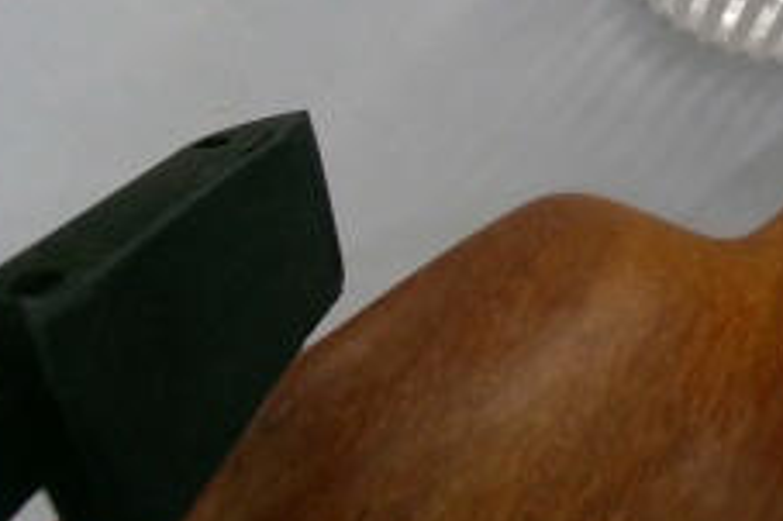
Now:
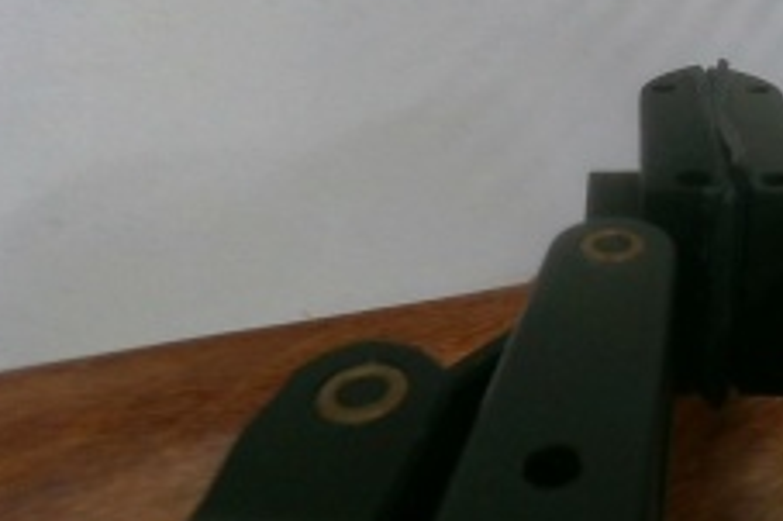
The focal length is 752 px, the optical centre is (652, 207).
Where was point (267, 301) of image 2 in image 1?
hidden
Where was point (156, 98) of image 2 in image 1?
hidden
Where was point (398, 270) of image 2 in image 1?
hidden
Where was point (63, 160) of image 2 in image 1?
hidden
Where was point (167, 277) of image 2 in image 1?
hidden
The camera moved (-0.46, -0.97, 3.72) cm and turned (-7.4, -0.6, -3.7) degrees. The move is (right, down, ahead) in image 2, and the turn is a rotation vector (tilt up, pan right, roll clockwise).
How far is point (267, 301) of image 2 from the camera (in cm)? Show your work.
Same point in image 1: hidden, so can't triangulate
Depth by eye ~ 12.0 cm
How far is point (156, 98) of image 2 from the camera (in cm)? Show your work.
Same point in image 1: hidden, so can't triangulate
Depth by eye ~ 12.2 cm
